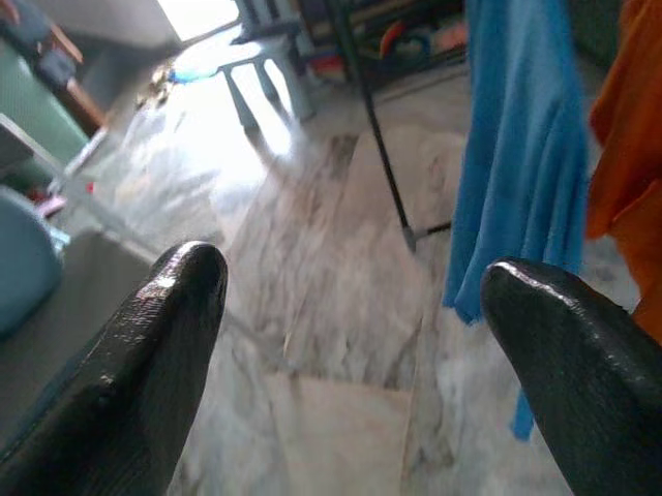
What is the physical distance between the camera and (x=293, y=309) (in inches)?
39.16

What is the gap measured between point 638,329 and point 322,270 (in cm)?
98.1

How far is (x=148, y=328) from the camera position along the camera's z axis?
64mm

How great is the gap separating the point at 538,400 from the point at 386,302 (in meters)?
0.852

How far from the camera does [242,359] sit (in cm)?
94.9

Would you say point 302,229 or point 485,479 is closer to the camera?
point 485,479

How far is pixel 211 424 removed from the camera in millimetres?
876

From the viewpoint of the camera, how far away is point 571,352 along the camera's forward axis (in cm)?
6.9

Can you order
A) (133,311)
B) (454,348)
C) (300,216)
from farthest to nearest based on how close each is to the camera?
(300,216)
(454,348)
(133,311)

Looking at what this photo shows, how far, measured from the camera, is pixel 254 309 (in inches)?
40.66

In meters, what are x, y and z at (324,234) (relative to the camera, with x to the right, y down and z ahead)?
(-0.022, -0.031, 1.119)

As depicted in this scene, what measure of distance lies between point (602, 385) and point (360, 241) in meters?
1.000

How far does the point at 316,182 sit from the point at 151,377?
48.36 inches

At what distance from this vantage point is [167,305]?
0.070m

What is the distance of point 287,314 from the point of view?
3.246 feet

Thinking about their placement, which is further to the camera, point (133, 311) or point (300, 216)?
point (300, 216)

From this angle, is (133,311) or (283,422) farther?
(283,422)

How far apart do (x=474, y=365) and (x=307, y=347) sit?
0.348 meters

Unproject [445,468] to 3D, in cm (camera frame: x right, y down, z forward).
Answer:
(18.7, 37.2, 69.0)

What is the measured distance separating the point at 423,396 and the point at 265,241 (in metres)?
0.612

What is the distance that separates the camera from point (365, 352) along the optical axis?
86.5 cm

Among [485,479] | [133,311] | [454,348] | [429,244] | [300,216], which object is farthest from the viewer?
[300,216]

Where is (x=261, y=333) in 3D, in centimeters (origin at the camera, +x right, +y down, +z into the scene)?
(-16.7, 20.6, 98.0)
